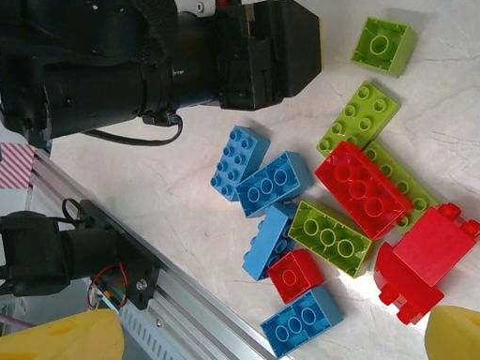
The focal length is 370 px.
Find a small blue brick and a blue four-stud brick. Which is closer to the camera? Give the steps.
Small blue brick: pixel (245, 151), depth ≈ 32.7 cm
Blue four-stud brick: pixel (272, 243), depth ≈ 29.3 cm
Comparison: 29.3 < 32.7
Closer to the camera: blue four-stud brick
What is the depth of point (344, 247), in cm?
26.9
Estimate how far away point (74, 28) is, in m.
0.137
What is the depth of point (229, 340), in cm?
36.6
